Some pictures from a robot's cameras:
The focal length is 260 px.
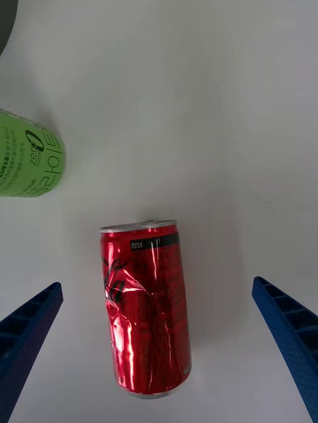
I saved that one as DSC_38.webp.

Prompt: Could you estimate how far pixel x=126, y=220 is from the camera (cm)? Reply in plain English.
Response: Its depth is about 20.8 cm.

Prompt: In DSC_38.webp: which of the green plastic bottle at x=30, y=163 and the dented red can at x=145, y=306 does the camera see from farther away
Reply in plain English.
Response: It's the green plastic bottle.

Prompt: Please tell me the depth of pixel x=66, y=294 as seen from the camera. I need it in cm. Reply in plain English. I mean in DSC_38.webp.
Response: Looks like 22.5 cm.

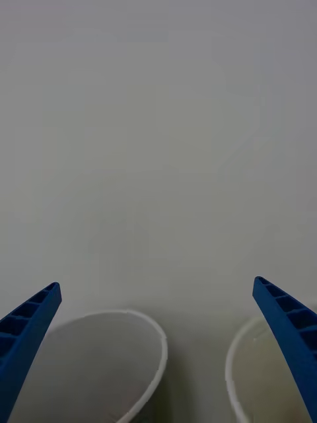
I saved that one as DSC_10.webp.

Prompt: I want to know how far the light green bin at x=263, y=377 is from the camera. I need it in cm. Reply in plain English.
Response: The camera is 25.2 cm from the light green bin at x=263, y=377.

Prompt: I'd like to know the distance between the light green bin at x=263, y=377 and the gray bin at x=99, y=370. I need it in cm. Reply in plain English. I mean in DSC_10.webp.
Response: About 22.3 cm, straight-line.

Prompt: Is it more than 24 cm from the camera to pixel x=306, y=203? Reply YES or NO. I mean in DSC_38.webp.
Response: NO.

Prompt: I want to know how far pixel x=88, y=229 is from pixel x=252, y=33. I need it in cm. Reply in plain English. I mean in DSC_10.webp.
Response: I'd say 32.5 cm.

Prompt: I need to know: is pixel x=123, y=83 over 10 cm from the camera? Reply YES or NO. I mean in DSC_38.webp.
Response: YES.

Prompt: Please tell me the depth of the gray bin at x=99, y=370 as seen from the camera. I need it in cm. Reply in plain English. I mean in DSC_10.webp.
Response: That's 36.0 cm.

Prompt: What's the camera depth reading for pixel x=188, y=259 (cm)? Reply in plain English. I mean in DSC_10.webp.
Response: Its depth is about 33.4 cm.

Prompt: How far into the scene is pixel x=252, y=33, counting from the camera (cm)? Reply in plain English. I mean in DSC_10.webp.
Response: About 28.6 cm.

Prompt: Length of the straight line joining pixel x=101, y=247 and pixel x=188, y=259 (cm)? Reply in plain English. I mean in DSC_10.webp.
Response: Straight line: 13.3 cm.

